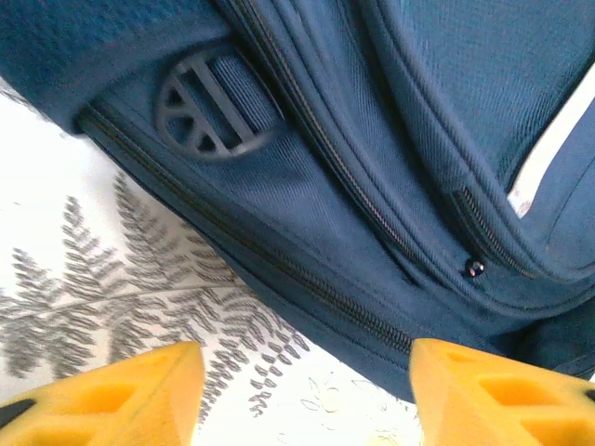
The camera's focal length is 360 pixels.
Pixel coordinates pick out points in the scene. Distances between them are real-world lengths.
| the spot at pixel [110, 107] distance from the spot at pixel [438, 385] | 10.4 cm |
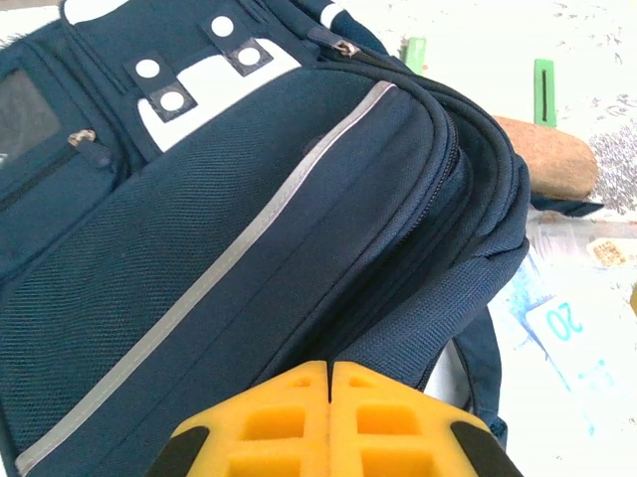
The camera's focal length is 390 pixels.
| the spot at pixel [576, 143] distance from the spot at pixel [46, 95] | 40.9 cm |
